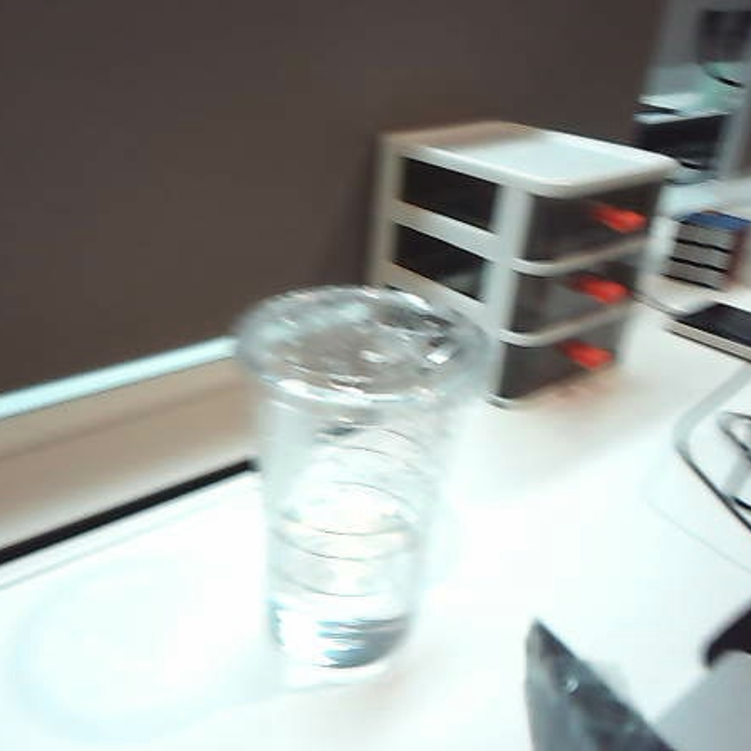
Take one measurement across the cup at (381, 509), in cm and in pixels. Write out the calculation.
True span: about 15.4 cm
Endpoints: (354, 286), (398, 644)
Span in pixels = sqrt((398 - 354)^2 + (644 - 286)^2) = 361 px
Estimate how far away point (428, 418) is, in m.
0.26
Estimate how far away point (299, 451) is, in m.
0.27
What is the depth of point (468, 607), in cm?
35.8
